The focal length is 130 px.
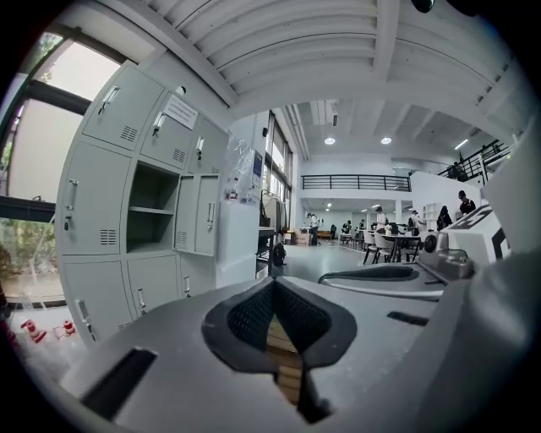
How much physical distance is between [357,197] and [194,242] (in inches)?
264.85

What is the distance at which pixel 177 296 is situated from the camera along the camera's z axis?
1.892 feet

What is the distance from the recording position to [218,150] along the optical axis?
866mm

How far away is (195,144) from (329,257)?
3.61m

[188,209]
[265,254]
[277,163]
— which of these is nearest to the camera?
[188,209]

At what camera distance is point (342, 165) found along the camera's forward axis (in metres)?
5.89

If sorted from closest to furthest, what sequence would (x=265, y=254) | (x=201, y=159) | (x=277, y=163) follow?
(x=201, y=159), (x=265, y=254), (x=277, y=163)

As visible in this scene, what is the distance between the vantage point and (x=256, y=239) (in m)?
1.35

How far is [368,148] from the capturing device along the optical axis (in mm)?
5182

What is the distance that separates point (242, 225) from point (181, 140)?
76.8cm

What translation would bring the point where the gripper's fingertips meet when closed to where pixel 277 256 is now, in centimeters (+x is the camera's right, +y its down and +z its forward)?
(11.2, 72.9, 225.1)

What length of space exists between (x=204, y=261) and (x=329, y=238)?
6347mm

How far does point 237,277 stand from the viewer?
3.386 ft

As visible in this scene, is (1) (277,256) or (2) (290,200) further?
(2) (290,200)

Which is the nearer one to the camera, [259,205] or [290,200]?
[259,205]

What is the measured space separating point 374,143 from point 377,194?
8.531ft

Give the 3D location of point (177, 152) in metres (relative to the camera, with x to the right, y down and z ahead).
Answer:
(-0.521, -0.352, 0.577)

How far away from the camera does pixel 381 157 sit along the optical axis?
16.866 ft

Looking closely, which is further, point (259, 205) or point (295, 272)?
point (259, 205)

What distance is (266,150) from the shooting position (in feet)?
10.70

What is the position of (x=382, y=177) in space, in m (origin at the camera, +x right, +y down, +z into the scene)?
(5.553, -1.927, 5.059)

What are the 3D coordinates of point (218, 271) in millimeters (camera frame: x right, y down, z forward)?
(-403, 424, 890)

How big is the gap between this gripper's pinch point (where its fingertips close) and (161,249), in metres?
0.77

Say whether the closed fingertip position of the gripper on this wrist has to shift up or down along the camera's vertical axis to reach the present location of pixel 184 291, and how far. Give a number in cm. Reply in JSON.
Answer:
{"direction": "down", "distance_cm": 41.0}

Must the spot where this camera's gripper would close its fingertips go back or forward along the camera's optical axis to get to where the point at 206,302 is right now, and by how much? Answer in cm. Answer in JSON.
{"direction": "back", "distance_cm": 5.2}

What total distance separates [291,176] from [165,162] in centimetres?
575.4

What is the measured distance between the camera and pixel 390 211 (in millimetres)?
5349
